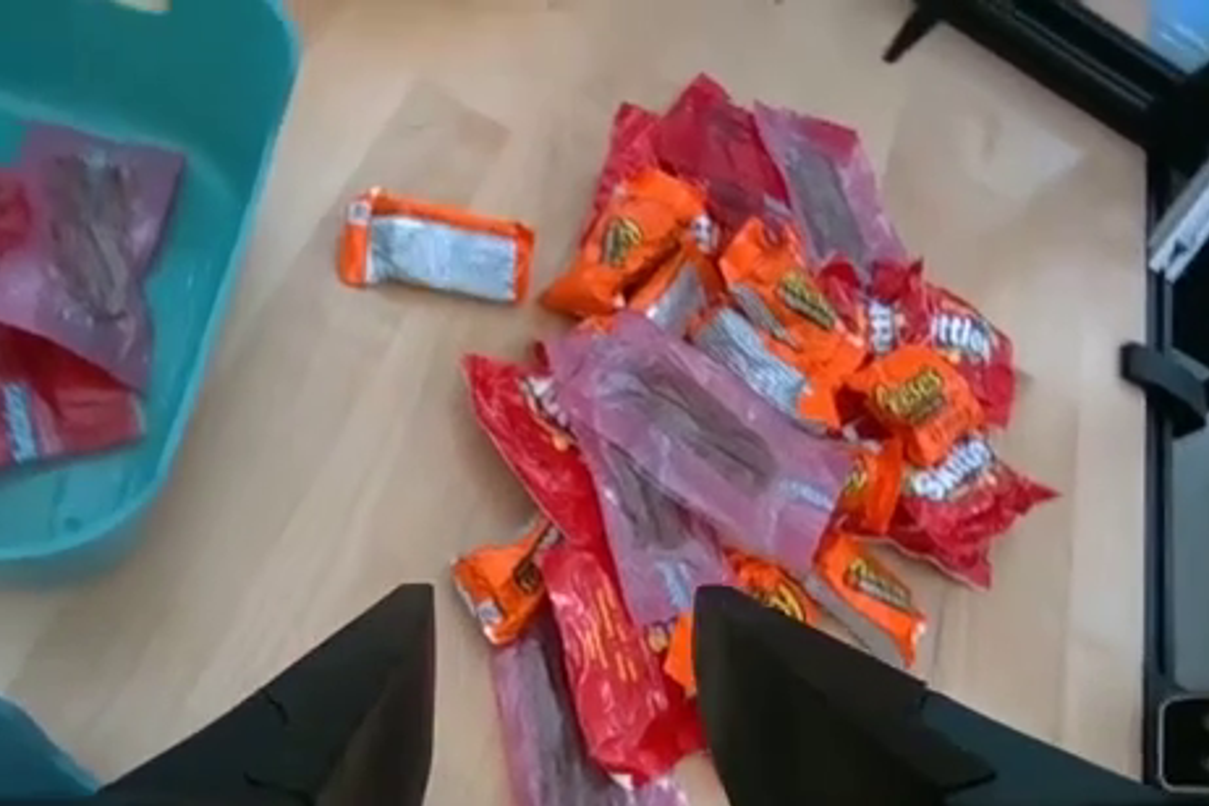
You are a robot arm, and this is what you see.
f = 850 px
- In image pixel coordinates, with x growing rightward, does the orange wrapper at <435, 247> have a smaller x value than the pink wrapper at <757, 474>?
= yes
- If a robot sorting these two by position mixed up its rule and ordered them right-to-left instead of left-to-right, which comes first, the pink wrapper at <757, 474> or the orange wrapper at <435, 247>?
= the pink wrapper
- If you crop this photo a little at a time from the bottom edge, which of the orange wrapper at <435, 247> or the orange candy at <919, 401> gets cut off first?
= the orange candy
